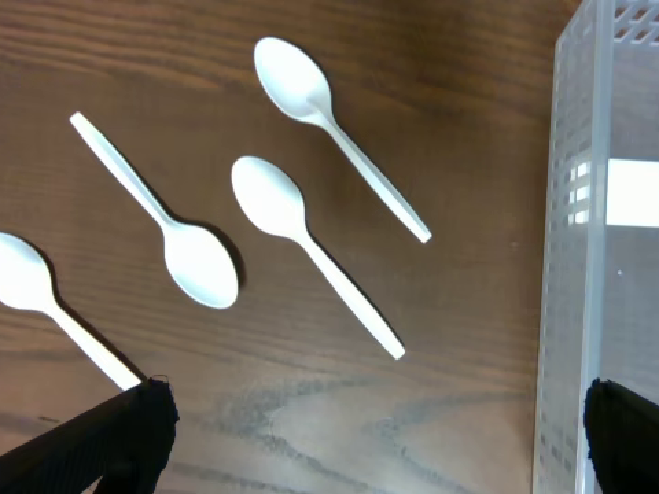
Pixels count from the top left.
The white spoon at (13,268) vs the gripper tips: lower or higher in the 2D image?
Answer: Higher.
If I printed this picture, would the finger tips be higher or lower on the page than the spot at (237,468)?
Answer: Higher.
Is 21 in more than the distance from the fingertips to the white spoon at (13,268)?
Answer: Yes.
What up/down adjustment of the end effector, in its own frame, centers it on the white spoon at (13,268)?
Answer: 2.6 in down.
